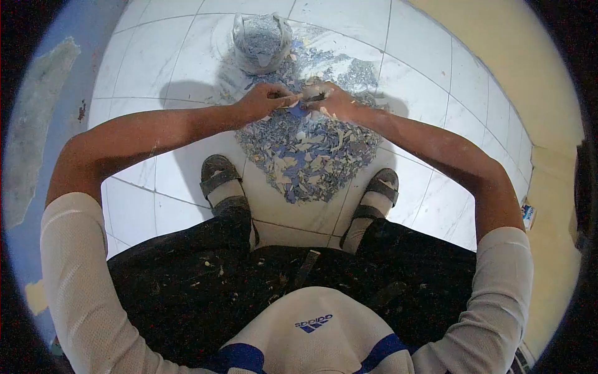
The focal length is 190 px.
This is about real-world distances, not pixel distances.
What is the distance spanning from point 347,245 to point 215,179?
41.2cm

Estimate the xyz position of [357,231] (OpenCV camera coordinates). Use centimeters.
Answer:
(16.9, 11.9, 50.7)

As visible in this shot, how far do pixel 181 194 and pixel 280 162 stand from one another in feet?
1.043

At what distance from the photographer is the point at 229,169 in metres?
0.478

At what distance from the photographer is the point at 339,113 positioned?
0.331 metres

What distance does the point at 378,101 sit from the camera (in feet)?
1.510

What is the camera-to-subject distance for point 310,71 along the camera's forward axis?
17.00 inches

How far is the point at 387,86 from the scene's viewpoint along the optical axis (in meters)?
0.451

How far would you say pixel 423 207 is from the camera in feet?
1.894

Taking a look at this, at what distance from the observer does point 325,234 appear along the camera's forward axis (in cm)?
57.5

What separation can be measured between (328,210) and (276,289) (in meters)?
0.315

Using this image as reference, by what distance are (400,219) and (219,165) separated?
0.595m

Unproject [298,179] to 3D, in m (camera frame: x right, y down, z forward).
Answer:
(0.003, -0.023, 0.502)

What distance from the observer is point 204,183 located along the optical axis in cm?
48.2

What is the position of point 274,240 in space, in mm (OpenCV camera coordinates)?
(-68, 153, 554)

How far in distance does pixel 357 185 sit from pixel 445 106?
17.18 inches

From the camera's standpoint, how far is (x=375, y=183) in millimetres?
513

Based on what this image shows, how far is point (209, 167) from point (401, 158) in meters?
0.555
